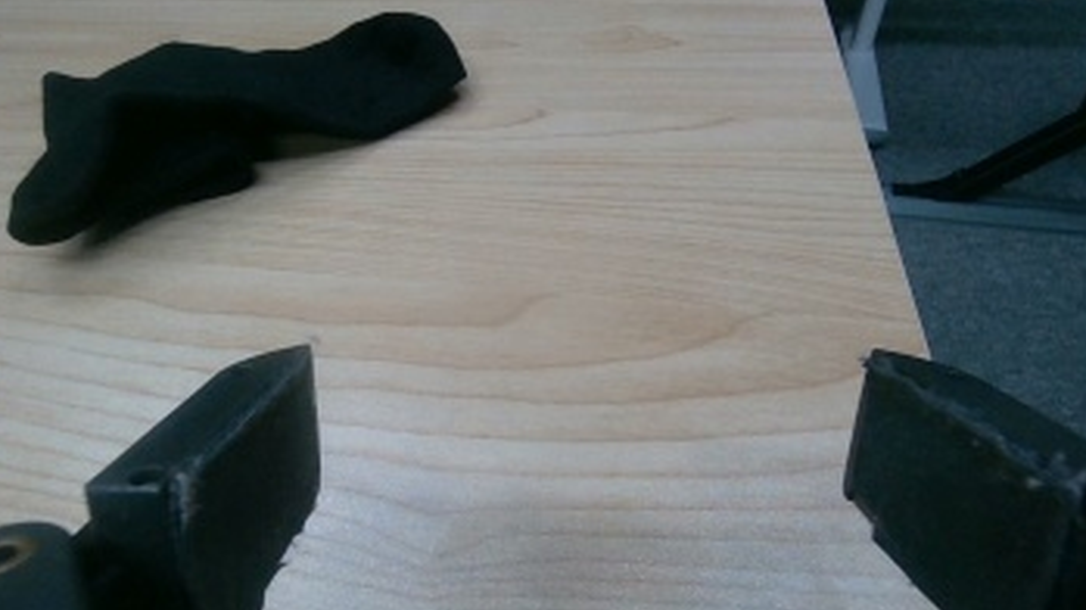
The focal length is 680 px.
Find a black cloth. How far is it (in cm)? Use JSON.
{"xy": [160, 129], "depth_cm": 21.3}
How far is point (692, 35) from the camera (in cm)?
27.9
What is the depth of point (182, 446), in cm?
6.9
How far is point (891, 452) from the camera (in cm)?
8.5
